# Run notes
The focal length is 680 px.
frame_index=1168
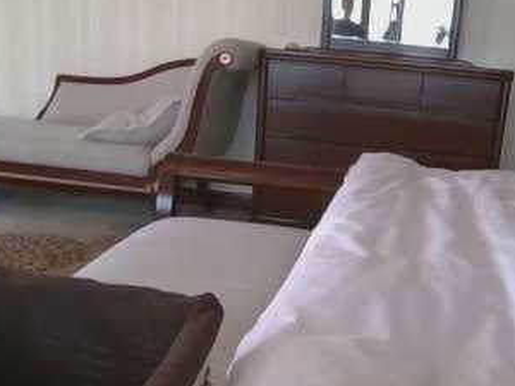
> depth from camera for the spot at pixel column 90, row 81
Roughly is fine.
Roughly 3.5 m
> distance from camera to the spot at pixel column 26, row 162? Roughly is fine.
Roughly 3.1 m
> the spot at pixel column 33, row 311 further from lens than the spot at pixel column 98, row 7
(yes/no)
No
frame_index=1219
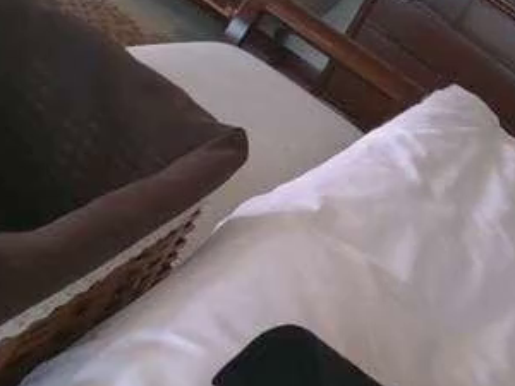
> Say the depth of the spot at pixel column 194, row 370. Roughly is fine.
Roughly 0.3 m
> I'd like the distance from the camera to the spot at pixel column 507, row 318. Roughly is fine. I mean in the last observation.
Roughly 0.6 m
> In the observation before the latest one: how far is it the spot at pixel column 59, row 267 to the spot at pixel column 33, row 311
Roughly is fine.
Roughly 2.0 m
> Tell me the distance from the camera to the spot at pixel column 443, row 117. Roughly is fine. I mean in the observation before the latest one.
Roughly 3.0 m
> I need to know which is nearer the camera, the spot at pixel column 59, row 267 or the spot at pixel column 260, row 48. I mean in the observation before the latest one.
The spot at pixel column 59, row 267
